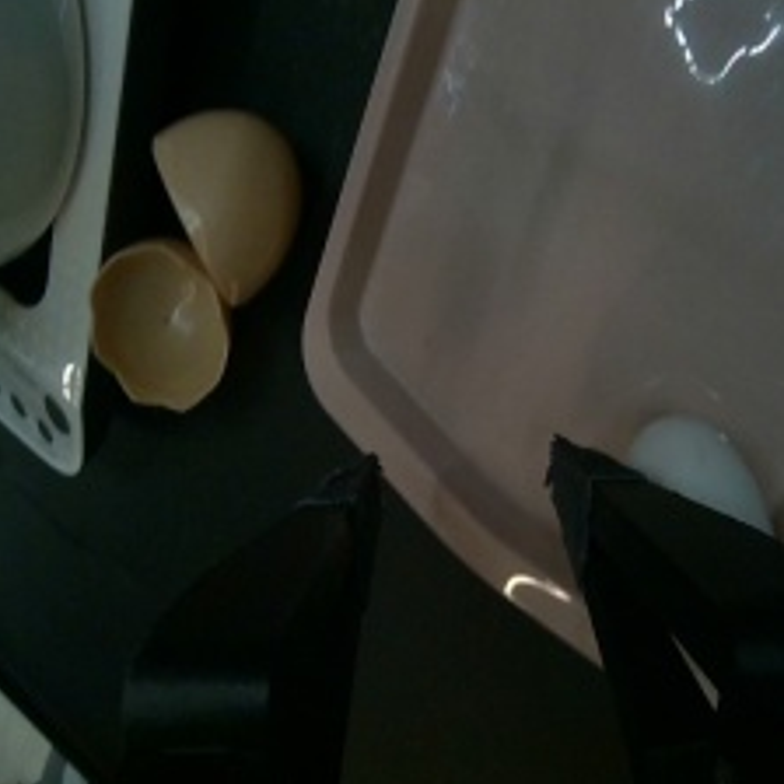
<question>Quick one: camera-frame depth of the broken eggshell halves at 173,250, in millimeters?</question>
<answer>Approximately 163 millimeters</answer>
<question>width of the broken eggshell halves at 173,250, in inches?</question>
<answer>Approximately 1.7 inches</answer>
